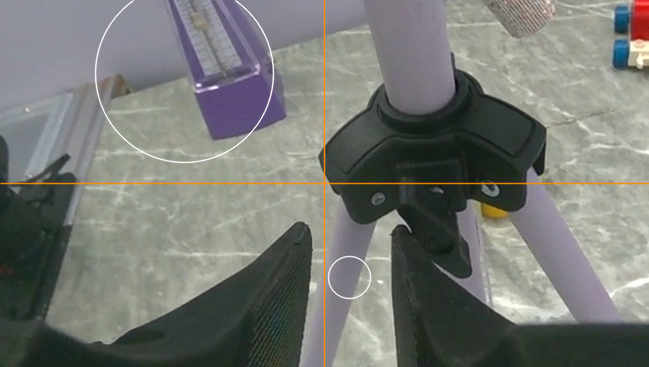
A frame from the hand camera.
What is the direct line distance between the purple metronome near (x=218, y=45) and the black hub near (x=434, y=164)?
About 49.2 cm.
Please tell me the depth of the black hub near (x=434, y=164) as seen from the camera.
Roughly 14.1 cm from the viewpoint.
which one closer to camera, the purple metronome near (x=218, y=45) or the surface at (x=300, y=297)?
The surface at (x=300, y=297) is in front.
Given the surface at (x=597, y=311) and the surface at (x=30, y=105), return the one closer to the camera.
Going with the surface at (x=597, y=311).
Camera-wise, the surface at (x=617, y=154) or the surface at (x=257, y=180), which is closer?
The surface at (x=617, y=154), it seems.
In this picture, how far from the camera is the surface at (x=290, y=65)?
Estimated at 71.9 cm.
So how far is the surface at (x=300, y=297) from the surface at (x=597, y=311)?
The distance is about 10.4 cm.
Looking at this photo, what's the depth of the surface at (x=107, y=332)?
51.1 cm, roughly.
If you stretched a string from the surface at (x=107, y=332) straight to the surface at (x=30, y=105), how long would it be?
Estimated: 46.5 cm.
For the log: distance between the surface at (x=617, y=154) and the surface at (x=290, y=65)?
Somewhere around 41.7 cm.
